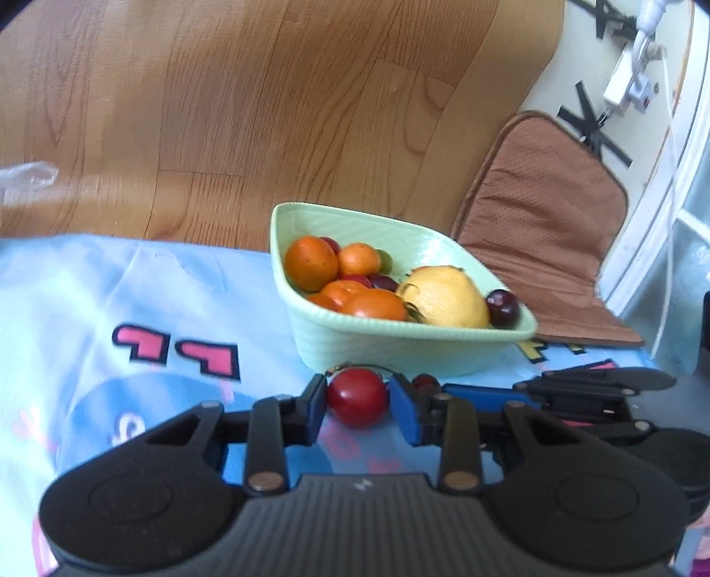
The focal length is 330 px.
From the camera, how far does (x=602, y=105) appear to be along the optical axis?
306 millimetres

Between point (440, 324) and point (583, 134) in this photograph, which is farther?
point (583, 134)

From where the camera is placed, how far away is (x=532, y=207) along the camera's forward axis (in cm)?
36.6

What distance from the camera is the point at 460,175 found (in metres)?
0.339

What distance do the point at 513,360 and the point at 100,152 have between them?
1.366ft

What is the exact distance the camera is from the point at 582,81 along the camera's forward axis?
28.3cm

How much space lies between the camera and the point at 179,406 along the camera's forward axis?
132mm

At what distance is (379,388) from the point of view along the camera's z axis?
0.487 ft

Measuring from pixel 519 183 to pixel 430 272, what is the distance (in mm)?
238

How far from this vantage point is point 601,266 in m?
0.514

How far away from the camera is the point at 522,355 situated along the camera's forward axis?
10.25 inches

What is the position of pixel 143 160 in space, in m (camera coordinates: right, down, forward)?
(-0.204, -0.134, 0.233)

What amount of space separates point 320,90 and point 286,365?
0.228m

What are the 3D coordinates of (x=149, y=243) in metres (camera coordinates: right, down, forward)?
(-0.177, -0.051, 0.228)

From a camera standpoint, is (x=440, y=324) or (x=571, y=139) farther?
(x=571, y=139)

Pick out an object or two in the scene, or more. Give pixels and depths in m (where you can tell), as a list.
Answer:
- dark cherry (423, 381)
- red cherry (357, 396): 0.144 m
- brown cushion (546, 231): 0.402 m
- wood-pattern panel (266, 111): 0.242 m
- pale green bowl (399, 341): 0.158 m

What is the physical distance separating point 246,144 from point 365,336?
0.719ft

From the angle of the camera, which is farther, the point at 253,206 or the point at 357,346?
the point at 253,206
